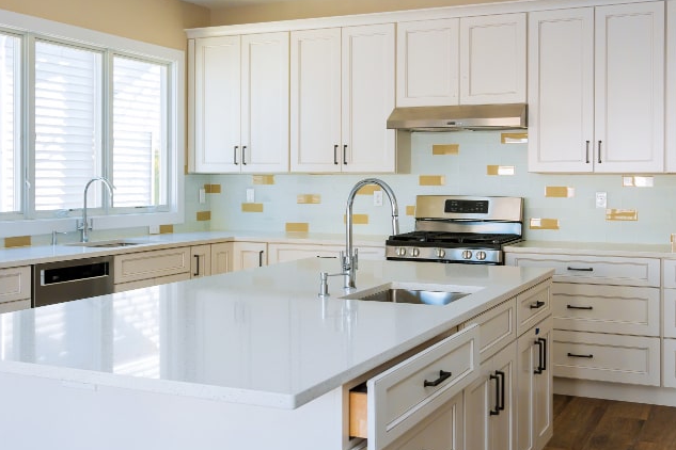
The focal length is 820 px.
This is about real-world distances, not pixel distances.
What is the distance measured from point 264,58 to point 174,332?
154 inches

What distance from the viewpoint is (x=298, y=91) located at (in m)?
5.59

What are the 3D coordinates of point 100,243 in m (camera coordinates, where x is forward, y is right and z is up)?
(5.00, -1.43, -0.11)

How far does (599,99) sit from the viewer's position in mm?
4742

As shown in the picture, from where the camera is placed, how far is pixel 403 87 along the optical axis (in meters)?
5.27

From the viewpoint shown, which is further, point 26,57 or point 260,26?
point 260,26

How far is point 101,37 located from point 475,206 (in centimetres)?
260

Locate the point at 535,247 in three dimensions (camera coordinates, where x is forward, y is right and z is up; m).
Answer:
(4.75, 1.14, -0.13)

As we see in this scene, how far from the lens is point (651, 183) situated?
4.93 m

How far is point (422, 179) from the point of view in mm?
5604

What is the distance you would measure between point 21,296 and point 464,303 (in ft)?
7.77

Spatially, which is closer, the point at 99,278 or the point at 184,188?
the point at 99,278

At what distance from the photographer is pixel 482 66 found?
5.04 metres

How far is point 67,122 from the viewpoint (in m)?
4.97

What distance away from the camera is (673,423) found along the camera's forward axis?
13.8 ft

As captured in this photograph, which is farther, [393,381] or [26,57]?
[26,57]

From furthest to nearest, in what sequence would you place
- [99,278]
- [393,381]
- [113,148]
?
[113,148] → [99,278] → [393,381]

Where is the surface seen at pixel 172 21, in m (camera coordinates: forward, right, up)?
(5.82, -1.17, 1.44)

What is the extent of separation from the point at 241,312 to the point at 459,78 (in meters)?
3.17

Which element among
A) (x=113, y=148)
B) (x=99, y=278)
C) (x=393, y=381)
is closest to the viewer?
(x=393, y=381)

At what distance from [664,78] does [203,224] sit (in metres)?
3.41

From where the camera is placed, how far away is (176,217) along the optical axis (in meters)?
5.94

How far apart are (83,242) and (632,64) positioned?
3.35 meters
